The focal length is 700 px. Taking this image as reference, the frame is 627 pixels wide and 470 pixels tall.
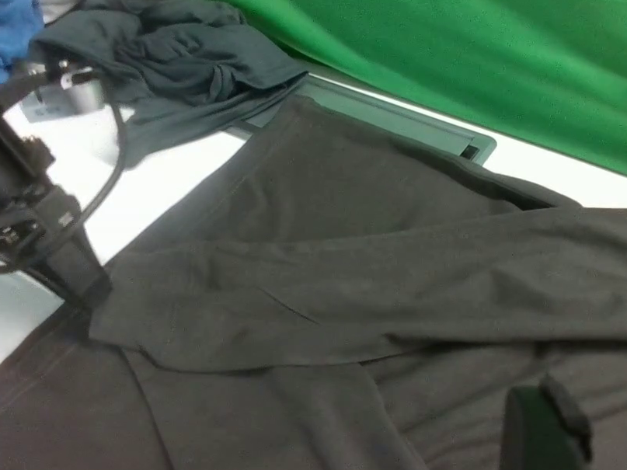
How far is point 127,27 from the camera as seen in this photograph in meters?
0.68

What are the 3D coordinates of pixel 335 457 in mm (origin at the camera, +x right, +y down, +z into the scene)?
(13, 129, 405)

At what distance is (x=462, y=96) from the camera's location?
65.3 centimetres

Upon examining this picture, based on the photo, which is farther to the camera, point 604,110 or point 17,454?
point 604,110

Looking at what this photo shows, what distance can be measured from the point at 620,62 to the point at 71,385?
47.8 centimetres

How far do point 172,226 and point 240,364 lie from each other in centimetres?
13.9

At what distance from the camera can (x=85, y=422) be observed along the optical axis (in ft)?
1.41

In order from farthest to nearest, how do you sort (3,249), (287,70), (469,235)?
(287,70) → (469,235) → (3,249)

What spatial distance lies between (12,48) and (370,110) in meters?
0.33

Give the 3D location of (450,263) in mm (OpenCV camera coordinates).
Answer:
(100, 21, 511)

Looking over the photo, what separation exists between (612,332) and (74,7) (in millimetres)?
578

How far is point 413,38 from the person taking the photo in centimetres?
64.1

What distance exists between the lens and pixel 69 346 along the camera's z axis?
1.533 feet

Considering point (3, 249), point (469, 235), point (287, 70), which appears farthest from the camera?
point (287, 70)

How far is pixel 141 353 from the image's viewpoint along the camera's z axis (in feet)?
1.51

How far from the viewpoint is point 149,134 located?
1.984ft

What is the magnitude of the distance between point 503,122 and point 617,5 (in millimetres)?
142

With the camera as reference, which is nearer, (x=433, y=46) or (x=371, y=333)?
(x=371, y=333)

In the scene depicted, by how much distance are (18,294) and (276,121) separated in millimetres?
261

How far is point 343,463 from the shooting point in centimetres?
40.2

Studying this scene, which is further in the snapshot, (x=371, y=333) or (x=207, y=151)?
(x=207, y=151)

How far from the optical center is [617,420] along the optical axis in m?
0.42

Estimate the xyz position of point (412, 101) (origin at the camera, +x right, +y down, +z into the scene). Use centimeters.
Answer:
(9.6, -12.9, 67.6)
